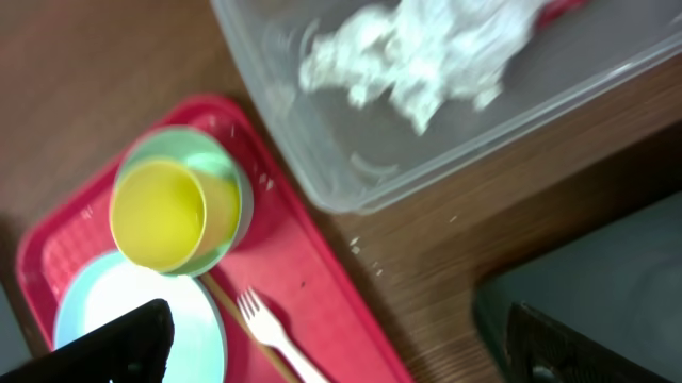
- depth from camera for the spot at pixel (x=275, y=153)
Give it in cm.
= 30.6
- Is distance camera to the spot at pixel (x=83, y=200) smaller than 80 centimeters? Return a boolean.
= true
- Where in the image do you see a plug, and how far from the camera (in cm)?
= not in view
